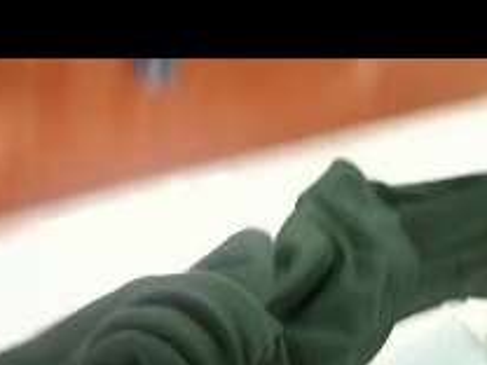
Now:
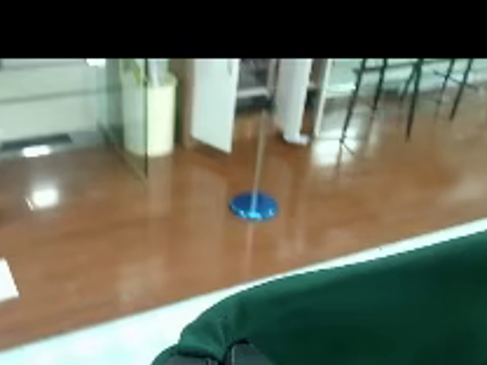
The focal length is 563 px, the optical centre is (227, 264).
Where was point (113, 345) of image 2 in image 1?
[18, 269]
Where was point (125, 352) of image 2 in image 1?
[34, 279]
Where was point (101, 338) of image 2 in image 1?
[1, 259]
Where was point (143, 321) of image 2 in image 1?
[56, 239]
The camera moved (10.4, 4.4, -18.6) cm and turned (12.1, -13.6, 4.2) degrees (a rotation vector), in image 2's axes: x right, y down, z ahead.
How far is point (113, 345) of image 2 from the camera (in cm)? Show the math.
Match in image 1: (18, 269)
Lens distortion: small
Without the rotation = (18, 269) rotated by (-12.1, 13.6, -4.2) degrees = (162, 397)
Parallax in y = 397 - 345 = 52 px
Pixels from centre = 397 - 264 = 133 px
Depth = (focal length * move down - pixels from centre * move ahead) / parallax = (563 * 4.4 - 133 * (-18.6)) / 52 = (2477.2 - (-2473.8)) / 52 = 4951 / 52 = 95.2 cm
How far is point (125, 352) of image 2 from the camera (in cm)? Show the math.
Match in image 1: (34, 279)
Lens distortion: small
Without the rotation = (34, 279) rotated by (-12.1, 13.6, -4.2) degrees = (177, 406)
Parallax in y = 406 - 352 = 54 px
Pixels from centre = 406 - 264 = 142 px
Depth = (focal length * move down - pixels from centre * move ahead) / parallax = (563 * 4.4 - 142 * (-18.6)) / 54 = (2477.2 - (-2641.2)) / 54 = 5118.4 / 54 = 94.8 cm
